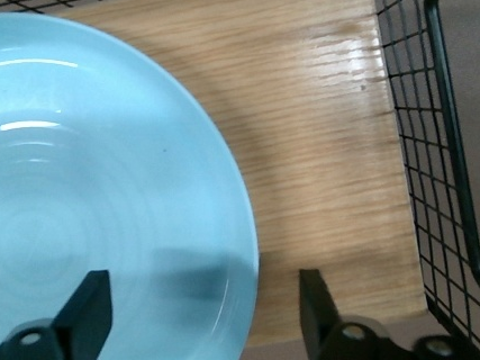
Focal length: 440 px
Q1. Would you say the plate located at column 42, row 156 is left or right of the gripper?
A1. To line up with the plate located at column 42, row 156, the gripper must shift left.

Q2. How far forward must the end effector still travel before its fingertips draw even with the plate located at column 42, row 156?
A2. In the gripper's forward direction, the gap from the tips to the plate located at column 42, row 156 measures 1.8 centimetres.

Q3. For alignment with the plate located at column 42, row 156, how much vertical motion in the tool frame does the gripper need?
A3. In the gripper's frame, the plate located at column 42, row 156 sits relative to its pointing line, up or down, at 4.6 centimetres up.

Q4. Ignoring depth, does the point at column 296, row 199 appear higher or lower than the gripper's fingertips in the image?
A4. In the image, the point at column 296, row 199 appears higher than the gripper's fingertips.

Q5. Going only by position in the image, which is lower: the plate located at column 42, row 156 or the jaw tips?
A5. The jaw tips are lower in the image.

